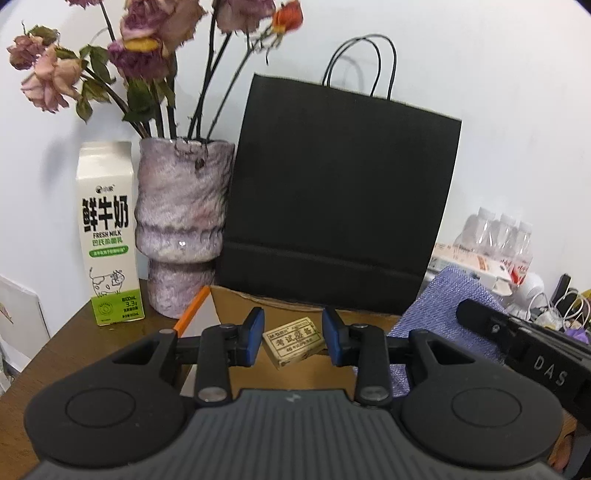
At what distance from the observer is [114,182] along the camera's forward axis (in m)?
0.258

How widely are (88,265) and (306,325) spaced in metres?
0.284

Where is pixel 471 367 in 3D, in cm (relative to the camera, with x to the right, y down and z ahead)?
(5.2, 3.6, 6.3)

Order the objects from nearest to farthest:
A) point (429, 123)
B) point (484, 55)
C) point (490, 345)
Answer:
point (490, 345) < point (429, 123) < point (484, 55)

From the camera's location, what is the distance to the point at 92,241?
26.1 centimetres

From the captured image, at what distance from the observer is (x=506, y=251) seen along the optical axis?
417 mm

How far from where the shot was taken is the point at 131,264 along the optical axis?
0.303 metres

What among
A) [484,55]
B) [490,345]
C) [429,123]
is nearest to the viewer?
[490,345]

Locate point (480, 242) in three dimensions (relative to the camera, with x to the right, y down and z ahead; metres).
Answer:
(0.330, -0.006, 0.409)

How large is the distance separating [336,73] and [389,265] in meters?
0.288

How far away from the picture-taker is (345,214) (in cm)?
30.9

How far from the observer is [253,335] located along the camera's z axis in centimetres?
11.1

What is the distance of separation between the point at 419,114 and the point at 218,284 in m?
0.320

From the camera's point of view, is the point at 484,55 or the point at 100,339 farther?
the point at 484,55

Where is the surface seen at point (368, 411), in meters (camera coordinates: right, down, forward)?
(0.017, 0.038, 0.053)

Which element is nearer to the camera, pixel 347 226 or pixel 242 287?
pixel 347 226

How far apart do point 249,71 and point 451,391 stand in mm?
433

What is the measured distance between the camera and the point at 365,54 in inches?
13.34

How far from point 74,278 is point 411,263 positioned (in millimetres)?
653

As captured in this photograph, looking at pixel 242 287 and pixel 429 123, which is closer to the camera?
pixel 429 123

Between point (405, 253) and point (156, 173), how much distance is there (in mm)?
306

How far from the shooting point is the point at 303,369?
0.314 m

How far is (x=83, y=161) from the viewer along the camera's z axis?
23.8 centimetres
